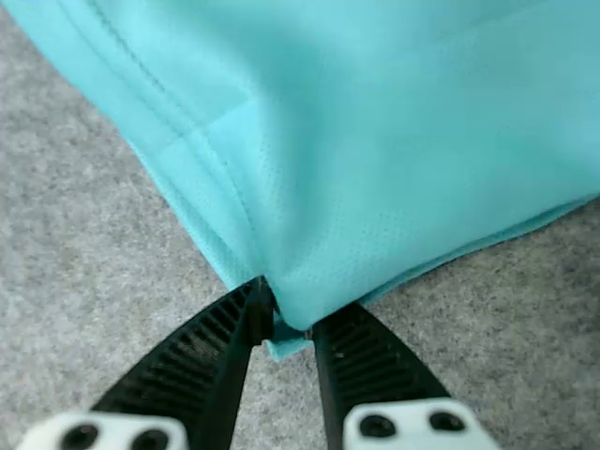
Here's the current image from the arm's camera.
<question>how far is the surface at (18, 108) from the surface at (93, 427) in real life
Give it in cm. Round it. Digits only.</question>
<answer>10</answer>
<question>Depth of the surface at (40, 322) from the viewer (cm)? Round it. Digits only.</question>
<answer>14</answer>
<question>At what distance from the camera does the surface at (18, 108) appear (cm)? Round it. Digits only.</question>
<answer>12</answer>
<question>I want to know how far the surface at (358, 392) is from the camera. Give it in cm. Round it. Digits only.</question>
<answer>8</answer>
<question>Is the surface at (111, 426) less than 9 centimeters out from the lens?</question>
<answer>yep</answer>
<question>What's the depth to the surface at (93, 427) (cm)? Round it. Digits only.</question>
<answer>7</answer>
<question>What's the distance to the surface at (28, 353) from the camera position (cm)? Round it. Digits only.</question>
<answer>14</answer>
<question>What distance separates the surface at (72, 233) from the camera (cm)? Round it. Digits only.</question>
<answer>13</answer>
